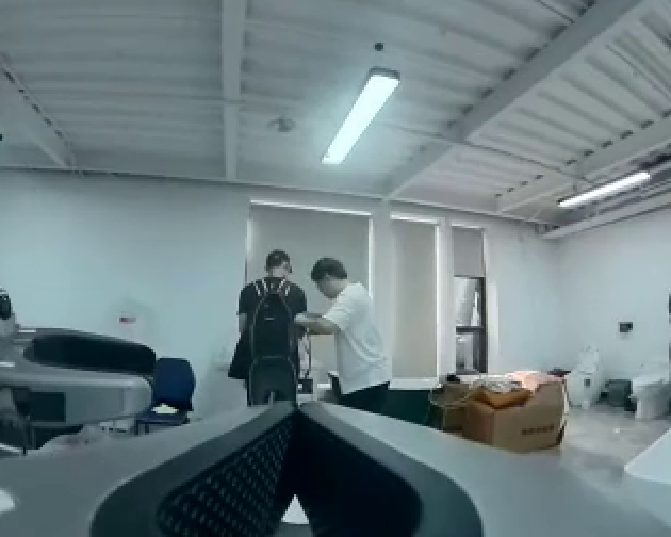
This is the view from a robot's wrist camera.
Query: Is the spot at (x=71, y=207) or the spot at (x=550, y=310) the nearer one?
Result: The spot at (x=71, y=207)
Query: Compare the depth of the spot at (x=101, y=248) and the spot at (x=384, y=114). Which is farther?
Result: The spot at (x=101, y=248)
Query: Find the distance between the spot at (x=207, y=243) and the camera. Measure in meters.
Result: 3.32 metres
